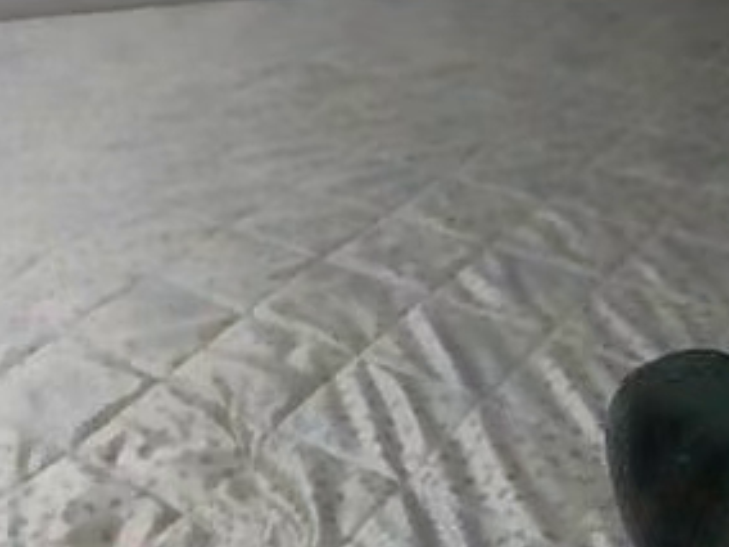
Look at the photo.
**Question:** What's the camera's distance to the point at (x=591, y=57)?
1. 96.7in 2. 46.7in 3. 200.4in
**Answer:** 2

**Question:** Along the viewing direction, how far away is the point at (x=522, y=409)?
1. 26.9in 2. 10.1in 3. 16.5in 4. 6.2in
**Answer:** 1

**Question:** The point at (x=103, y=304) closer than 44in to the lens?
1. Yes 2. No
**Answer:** 1

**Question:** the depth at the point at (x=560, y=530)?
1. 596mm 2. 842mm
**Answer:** 1

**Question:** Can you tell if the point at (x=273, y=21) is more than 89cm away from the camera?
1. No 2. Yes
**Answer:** 2

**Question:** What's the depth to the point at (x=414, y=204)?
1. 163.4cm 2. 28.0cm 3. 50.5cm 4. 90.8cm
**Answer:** 4

